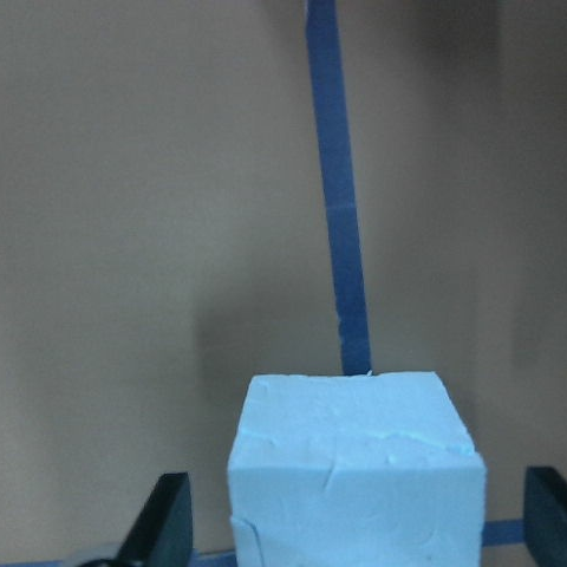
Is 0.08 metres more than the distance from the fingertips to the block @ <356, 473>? yes
